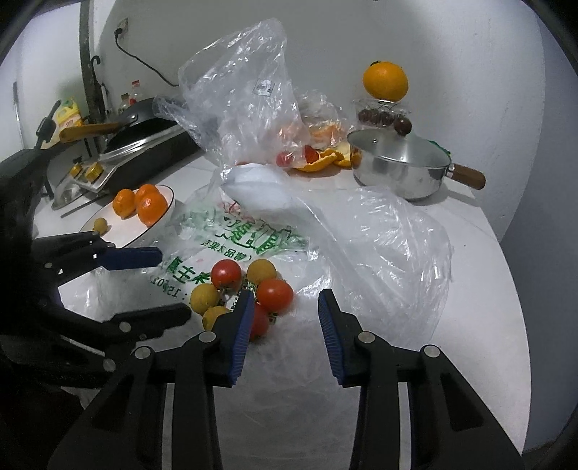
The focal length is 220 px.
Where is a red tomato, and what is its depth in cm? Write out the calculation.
Position in the image: (274, 293)
Edges: (261, 281), (287, 306)
Apparent size = sqrt((287 - 261)^2 + (306 - 281)^2) = 36 px
True size ≈ 2.7 cm
Distance = focal length * true size / apparent size = 220 * 2.7 / 36 = 16.5 cm
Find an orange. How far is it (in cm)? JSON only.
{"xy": [384, 78], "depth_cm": 32.0}
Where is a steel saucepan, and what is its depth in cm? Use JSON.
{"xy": [412, 165], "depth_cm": 23.6}
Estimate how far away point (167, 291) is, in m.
0.193
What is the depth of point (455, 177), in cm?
25.1
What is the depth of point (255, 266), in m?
0.186
